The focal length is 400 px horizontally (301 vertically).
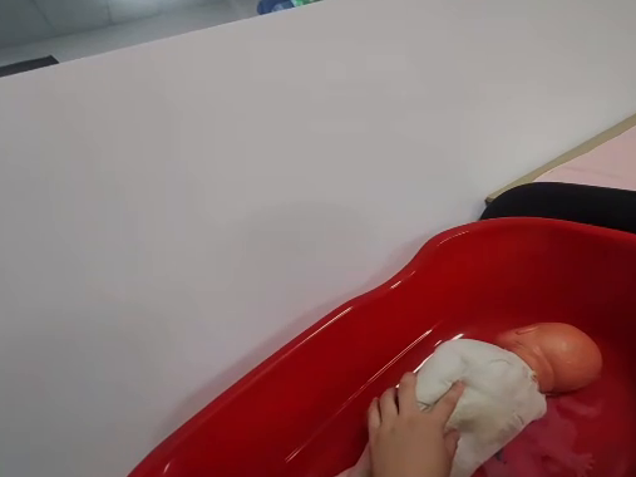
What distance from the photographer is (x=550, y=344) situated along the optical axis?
50.3cm

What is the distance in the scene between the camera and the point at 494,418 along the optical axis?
1.579 ft

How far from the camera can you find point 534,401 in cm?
49.2

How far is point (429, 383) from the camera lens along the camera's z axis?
1.603ft

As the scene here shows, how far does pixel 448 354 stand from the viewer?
50.8 centimetres

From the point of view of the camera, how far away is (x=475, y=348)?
506mm

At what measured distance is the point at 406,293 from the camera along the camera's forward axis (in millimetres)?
631

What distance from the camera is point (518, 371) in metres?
0.492

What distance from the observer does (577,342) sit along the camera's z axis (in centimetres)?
50.9
